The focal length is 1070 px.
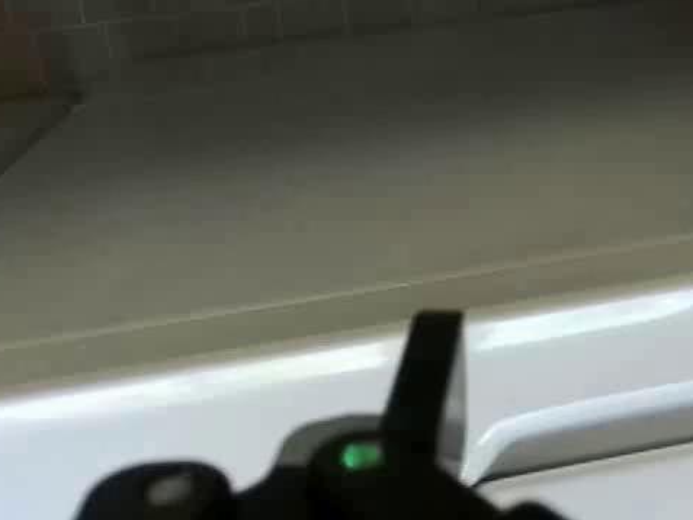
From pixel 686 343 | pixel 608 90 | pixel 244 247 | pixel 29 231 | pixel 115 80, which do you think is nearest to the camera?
pixel 686 343

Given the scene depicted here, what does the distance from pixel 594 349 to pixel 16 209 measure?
39.2 cm

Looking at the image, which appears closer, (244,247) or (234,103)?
(244,247)

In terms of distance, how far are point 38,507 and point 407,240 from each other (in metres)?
0.186

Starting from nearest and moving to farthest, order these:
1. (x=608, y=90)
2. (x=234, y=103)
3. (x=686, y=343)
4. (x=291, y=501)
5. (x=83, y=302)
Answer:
(x=291, y=501) < (x=686, y=343) < (x=83, y=302) < (x=608, y=90) < (x=234, y=103)

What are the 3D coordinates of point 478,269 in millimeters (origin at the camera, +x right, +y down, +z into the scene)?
(56, 4, 446)

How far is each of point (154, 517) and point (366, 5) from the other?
1.125 m

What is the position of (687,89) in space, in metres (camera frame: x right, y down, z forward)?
(0.238, -0.120, 0.716)

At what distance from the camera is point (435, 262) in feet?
1.519

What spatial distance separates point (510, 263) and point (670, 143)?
199 mm

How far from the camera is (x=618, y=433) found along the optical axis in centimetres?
42.3

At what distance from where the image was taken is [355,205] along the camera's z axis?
565mm

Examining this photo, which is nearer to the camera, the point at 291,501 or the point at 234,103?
the point at 291,501

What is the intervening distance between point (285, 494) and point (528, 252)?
347 mm

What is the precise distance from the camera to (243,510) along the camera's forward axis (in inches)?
4.58

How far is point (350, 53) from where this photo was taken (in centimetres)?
109.9

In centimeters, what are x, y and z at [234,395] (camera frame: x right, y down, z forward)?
(-3.9, 5.0, 40.9)

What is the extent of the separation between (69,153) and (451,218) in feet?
1.264

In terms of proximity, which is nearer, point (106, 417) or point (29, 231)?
point (106, 417)

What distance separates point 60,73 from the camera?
1213 mm

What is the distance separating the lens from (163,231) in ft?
1.882

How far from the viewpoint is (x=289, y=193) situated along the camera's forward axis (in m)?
0.604

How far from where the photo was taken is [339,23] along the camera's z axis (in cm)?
119.6
